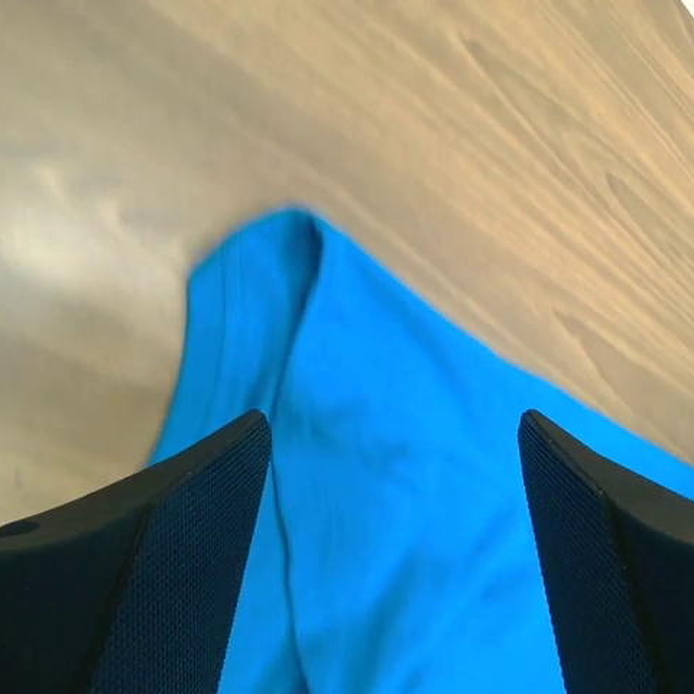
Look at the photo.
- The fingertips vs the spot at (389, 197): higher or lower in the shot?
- Lower.
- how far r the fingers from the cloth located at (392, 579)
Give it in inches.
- 6.7 inches.
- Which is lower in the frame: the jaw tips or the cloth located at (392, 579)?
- The cloth located at (392, 579).
